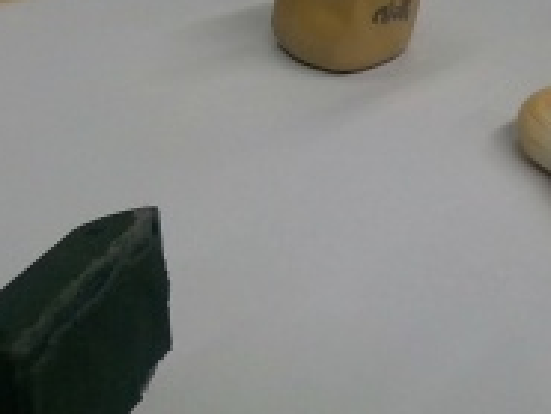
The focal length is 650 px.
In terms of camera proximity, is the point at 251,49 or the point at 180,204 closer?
the point at 180,204

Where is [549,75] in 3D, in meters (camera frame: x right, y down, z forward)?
(0.163, -0.078, 0.364)

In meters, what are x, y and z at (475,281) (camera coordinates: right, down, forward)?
(0.075, 0.028, 0.234)

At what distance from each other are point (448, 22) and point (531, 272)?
0.764ft

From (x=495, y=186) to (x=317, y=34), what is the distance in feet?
0.414

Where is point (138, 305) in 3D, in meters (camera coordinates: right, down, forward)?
(-0.016, 0.012, 0.083)

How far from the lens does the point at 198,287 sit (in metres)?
0.229

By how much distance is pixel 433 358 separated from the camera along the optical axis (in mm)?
206

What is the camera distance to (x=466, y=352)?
20.8cm

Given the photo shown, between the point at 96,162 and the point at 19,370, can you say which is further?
the point at 96,162

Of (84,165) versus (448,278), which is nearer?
(448,278)

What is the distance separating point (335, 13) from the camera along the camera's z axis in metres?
0.330

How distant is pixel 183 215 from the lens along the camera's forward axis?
10.13 inches

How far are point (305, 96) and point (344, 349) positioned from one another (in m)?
0.160

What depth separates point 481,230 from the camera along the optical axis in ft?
0.839

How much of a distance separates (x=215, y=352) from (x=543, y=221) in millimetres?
147

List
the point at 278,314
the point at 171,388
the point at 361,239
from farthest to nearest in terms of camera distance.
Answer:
the point at 361,239, the point at 278,314, the point at 171,388

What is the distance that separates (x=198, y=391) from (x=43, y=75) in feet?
0.665

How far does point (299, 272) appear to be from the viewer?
0.236 metres

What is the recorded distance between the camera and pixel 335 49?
0.339 m

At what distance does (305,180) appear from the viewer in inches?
10.93

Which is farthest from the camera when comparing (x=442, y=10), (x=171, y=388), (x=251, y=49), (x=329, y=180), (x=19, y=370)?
(x=442, y=10)

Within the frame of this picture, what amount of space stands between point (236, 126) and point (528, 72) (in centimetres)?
18.3
